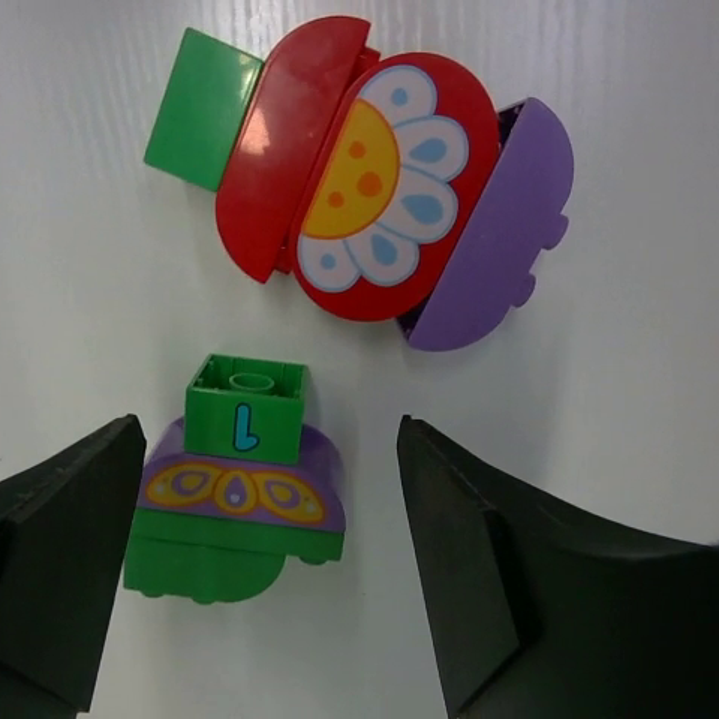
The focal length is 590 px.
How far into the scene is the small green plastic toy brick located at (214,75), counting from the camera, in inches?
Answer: 5.2in.
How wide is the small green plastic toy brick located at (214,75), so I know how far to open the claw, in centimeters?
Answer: 1.9cm.
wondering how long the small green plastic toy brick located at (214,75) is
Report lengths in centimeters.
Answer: 3.1cm.
